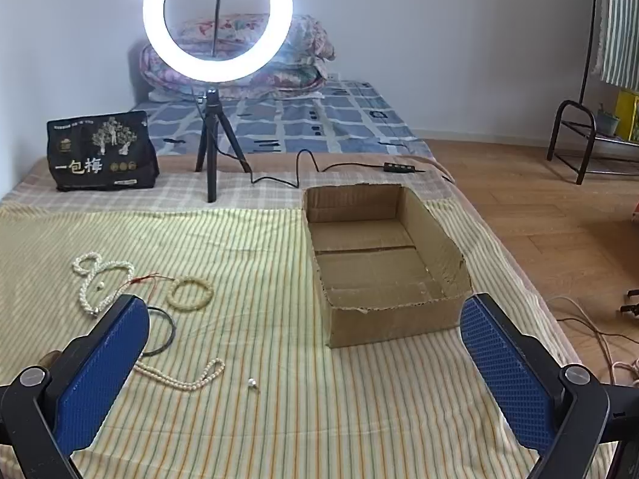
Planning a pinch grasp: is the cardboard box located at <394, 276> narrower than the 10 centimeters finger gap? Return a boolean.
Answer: false
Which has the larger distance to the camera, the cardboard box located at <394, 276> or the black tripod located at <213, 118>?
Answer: The black tripod, by depth.
